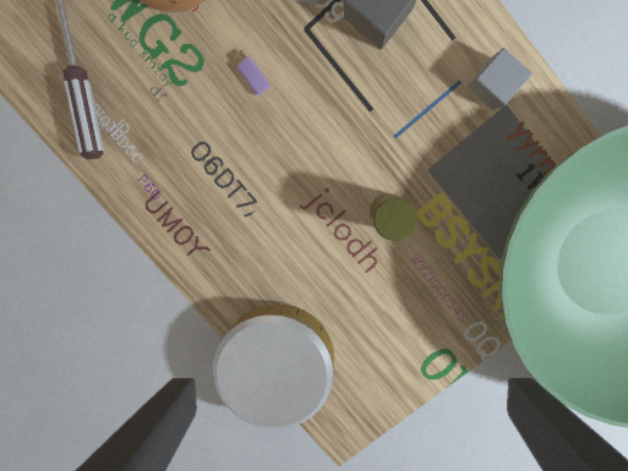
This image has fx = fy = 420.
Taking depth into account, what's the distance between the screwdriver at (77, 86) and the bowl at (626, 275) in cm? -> 40.6
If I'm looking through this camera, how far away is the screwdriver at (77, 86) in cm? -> 29.7
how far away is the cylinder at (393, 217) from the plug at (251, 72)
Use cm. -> 14.0
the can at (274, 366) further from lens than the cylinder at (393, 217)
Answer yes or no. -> Yes
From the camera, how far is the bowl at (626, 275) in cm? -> 29.5
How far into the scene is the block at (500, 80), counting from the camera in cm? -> 26.3
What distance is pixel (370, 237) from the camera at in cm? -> 31.0
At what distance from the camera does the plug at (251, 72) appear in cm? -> 29.3
